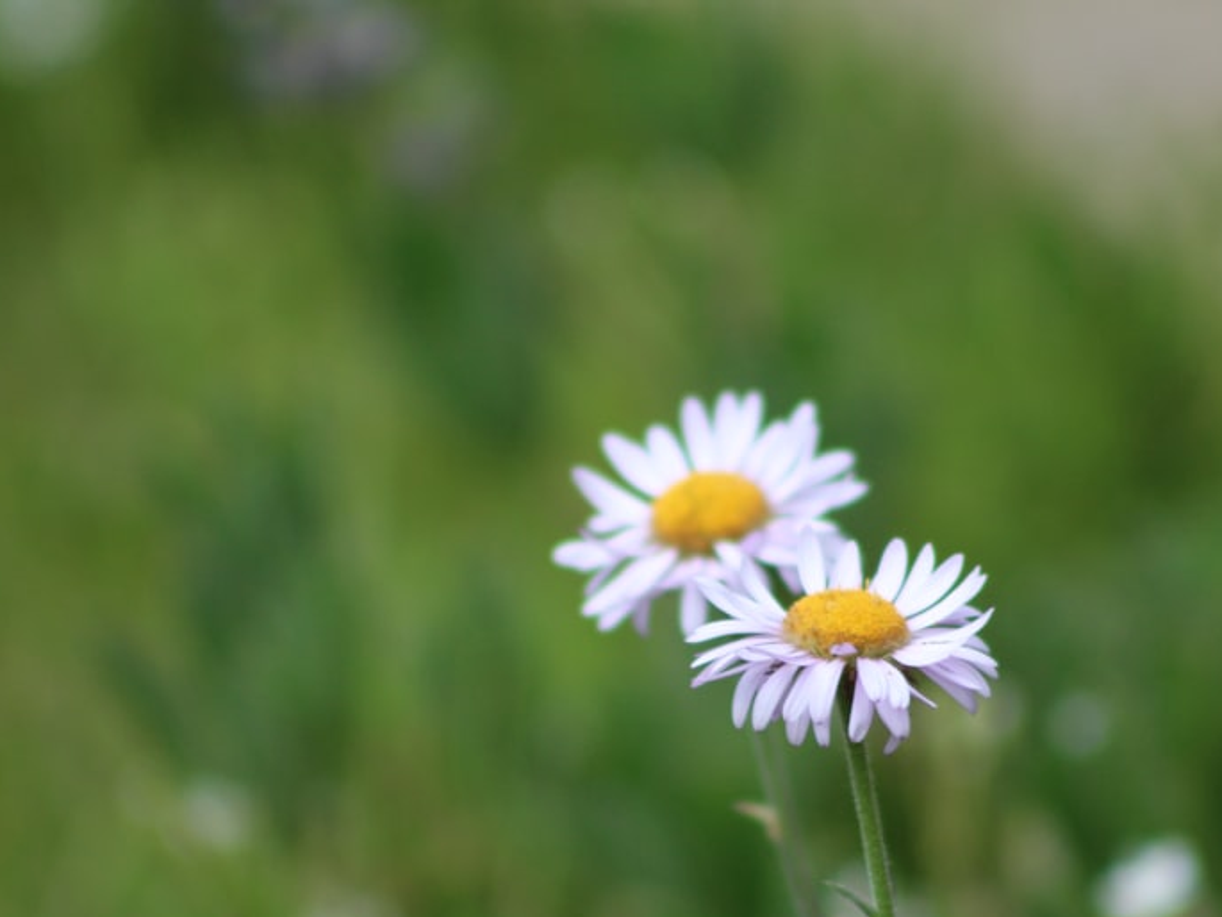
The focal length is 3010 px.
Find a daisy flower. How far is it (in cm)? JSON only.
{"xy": [701, 507], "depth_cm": 35.0}
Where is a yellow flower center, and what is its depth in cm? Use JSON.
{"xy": [846, 623], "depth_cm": 30.8}
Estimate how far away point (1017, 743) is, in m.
0.503
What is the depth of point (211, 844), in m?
0.509
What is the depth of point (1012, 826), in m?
0.519
